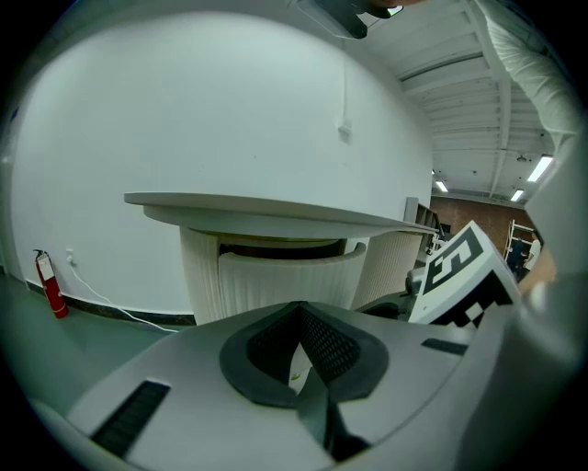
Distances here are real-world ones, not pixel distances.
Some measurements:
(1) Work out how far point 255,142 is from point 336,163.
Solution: about 49.3 cm
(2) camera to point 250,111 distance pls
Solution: about 53.7 cm
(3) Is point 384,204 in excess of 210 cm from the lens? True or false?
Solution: false
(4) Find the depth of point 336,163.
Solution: about 79.1 cm
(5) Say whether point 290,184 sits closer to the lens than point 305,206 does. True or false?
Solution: false
